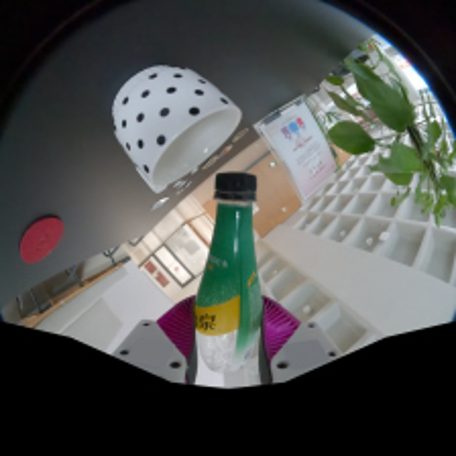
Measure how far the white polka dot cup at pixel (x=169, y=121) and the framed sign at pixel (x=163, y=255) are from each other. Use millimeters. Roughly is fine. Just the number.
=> 7129
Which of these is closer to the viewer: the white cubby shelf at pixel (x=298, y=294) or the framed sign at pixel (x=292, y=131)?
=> framed sign
